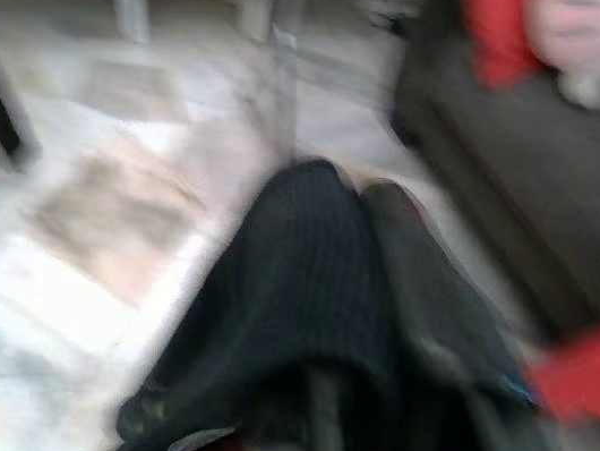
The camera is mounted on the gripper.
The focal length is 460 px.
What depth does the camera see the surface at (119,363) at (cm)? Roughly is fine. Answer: 81 centimeters or so.
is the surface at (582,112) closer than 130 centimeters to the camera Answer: yes
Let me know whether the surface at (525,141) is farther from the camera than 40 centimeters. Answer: yes
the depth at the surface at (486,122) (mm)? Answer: It's 1012 millimeters away.
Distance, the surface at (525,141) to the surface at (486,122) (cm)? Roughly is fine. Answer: It's about 11 centimeters.
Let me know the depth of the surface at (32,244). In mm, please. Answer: It's 906 millimeters away.
